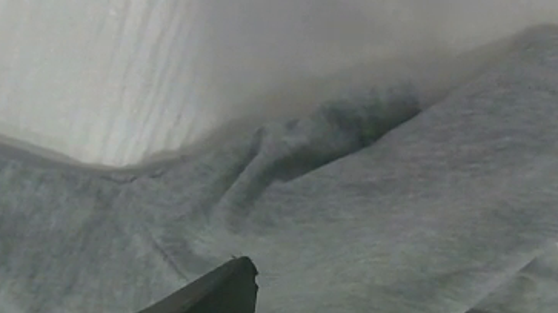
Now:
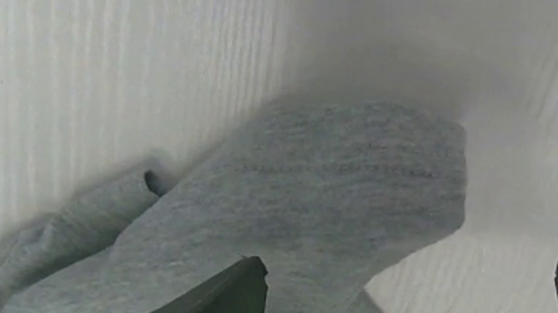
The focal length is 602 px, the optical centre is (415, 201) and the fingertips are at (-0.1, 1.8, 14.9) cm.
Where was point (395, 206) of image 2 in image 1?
out of view
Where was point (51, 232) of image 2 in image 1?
[310, 125]
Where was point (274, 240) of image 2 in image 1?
out of view
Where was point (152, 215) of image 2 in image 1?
[436, 120]
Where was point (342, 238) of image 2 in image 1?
out of view
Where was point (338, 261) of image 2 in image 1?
out of view
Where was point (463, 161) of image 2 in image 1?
out of view
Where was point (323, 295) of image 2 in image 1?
out of view
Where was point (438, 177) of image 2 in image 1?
out of view
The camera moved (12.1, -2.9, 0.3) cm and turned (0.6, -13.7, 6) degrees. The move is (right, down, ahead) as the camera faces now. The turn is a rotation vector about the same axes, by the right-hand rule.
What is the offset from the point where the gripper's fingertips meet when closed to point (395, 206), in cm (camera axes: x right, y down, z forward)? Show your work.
In image 1: out of view, so can't triangulate
Depth by eye: about 15.7 cm
Right of the camera = (x - centre x) * depth / focal length = (395 - 415) * 15.7 / 602 = -0.5 cm
Down from the camera = (y - centre y) * depth / focal length = (206 - 201) * 15.7 / 602 = 0.1 cm
From the fingertips = (right, down, depth) - fingertips = (-0.5, 0.1, 15.7) - (-0.1, 1.8, 14.9) = (-0.4, -1.7, 0.8) cm
Between the fingers? no
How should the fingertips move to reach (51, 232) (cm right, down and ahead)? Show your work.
In image 1: (310, 125)
Lens distortion: small
With the camera's turn undone = (310, 125) rotated by (-0.6, 13.7, -6) degrees = (448, 136)
Shift in x = 448 - 51 = 397 px
Pixels from centre = 448 - 415 = 33 px
Depth = (focal length * move right - pixels from centre * move ahead) / shift = (602 * 12.1 - 33 * 0.3) / 397 = (7284.2 - 9.9) / 397 = 7274.3 / 397 = 18.3 cm
Right of the camera = (x - centre x) * depth / focal length = (51 - 415) * 18.3 / 602 = -11.1 cm
Down from the camera = (y - centre y) * depth / focal length = (232 - 201) * 18.3 / 602 = 0.9 cm
From the fingertips = (right, down, depth) - fingertips = (-11.1, 0.9, 18.3) - (-0.1, 1.8, 14.9) = (-11.0, -0.9, 3.4) cm
Between the fingers? no
